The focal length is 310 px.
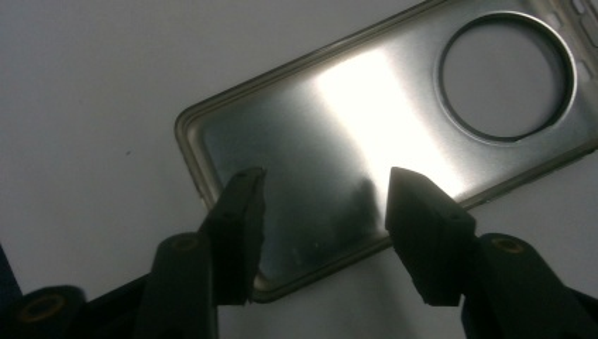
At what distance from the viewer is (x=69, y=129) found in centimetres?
13.1

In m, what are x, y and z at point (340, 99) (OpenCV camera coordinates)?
(0.018, -0.030, 0.130)

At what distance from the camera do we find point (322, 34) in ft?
0.44

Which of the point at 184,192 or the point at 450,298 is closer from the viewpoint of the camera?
the point at 450,298

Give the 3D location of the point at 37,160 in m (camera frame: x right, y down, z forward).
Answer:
(-0.111, -0.004, 0.130)

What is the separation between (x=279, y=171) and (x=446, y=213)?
0.07 metres

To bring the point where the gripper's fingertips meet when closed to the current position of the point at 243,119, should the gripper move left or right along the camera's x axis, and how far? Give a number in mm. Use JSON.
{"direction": "left", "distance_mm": 32}

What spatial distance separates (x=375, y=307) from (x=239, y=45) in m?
0.12

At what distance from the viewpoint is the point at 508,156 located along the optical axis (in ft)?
0.42

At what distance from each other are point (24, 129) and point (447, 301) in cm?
17.1

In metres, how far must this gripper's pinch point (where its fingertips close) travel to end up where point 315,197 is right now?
0.01

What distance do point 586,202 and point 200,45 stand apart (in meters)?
0.17

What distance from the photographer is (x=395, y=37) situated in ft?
0.43

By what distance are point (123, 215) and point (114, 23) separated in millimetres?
84

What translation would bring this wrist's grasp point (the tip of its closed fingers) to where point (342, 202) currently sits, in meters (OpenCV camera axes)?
(0.009, 0.007, 0.014)

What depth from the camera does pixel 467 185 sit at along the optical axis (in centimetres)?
12.6

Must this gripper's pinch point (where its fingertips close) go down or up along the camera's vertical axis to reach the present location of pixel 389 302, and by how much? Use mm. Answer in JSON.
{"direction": "down", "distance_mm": 47}

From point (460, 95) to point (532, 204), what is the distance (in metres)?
0.05

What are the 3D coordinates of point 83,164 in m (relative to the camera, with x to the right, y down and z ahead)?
(-0.091, -0.002, 0.129)

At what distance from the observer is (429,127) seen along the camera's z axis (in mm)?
129

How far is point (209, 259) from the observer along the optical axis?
6.2cm

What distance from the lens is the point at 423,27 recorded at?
0.435ft

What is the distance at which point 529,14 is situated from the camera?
0.13m

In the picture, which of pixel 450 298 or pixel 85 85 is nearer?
pixel 450 298

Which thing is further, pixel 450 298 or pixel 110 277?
pixel 110 277
